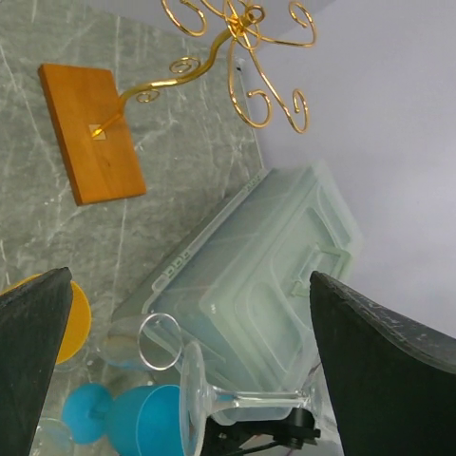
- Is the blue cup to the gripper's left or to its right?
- Left.
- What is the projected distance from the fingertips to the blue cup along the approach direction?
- 0.033m.
